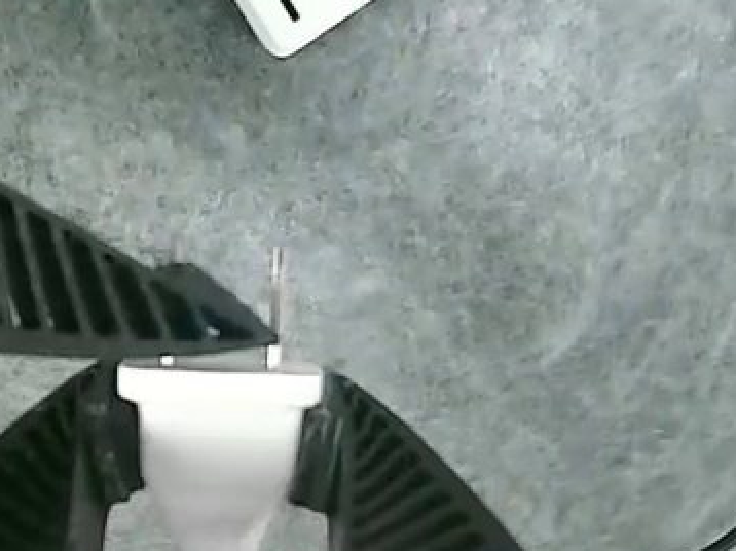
Checking: how far is pixel (161, 459) from my camera right now (cm)?
~11.1 centimeters
Checking: how far is pixel (206, 25) from my camera right now (cm)?
~22.0 centimeters
Checking: how far is pixel (146, 114) from my camera right now (cm)?
~22.4 centimeters
